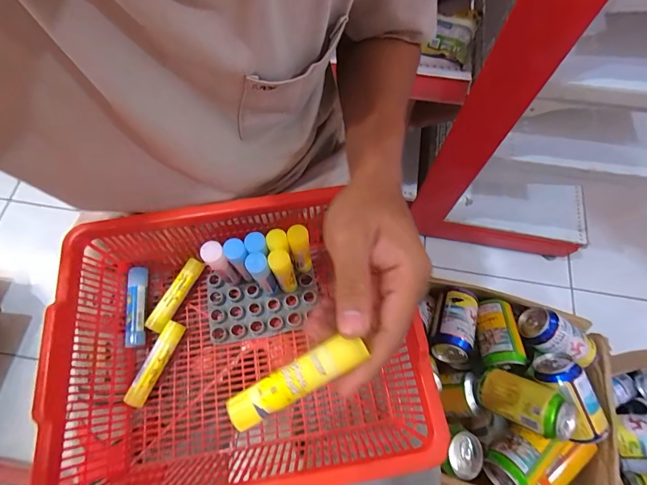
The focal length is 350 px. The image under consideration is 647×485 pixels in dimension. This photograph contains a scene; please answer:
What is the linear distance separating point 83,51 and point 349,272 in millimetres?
198

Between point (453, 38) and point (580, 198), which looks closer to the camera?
point (453, 38)

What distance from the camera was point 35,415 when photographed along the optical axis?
251 millimetres

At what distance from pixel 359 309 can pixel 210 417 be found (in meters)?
0.225

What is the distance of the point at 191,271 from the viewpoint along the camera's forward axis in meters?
0.366

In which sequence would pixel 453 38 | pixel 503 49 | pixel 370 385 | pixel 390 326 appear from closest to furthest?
pixel 390 326, pixel 370 385, pixel 503 49, pixel 453 38

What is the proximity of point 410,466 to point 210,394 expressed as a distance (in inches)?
7.56

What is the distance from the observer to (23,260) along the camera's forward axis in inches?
38.78

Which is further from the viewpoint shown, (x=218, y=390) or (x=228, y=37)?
(x=218, y=390)

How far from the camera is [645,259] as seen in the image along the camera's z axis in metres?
1.025

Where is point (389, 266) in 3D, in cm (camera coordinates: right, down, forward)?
(3.8, 1.4, 20.1)

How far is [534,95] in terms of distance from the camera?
1.689 ft

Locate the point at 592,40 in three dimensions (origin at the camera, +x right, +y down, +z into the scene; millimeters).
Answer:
(407, -305, 531)

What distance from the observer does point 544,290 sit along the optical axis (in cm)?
98.1

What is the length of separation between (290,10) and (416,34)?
14.6 cm

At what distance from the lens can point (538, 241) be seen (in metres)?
0.924

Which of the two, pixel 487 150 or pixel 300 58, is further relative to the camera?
pixel 487 150

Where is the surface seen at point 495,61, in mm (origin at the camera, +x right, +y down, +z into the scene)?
(239, -253, 490)

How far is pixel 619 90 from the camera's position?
1.600 feet

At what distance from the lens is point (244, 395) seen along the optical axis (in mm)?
185

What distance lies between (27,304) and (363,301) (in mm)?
1105

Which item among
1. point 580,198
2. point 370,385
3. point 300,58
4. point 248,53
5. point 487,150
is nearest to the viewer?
point 248,53

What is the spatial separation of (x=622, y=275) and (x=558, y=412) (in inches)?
30.37
